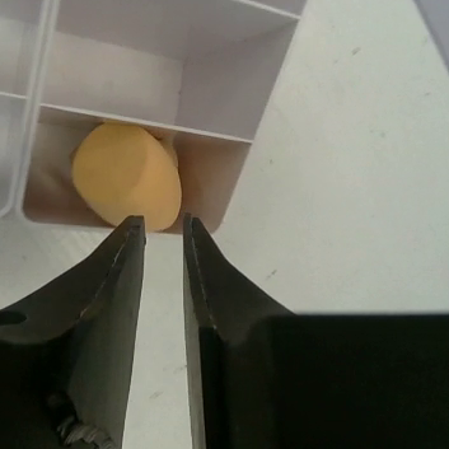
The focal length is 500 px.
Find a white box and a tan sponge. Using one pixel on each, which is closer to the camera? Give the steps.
White box: pixel (37, 73), depth ≈ 17.8 cm
Tan sponge: pixel (127, 173), depth ≈ 20.1 cm
Comparison: 17.8 < 20.1
Closer to the camera: white box
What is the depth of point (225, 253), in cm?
31.8
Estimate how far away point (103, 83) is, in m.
0.281
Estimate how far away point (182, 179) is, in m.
0.265
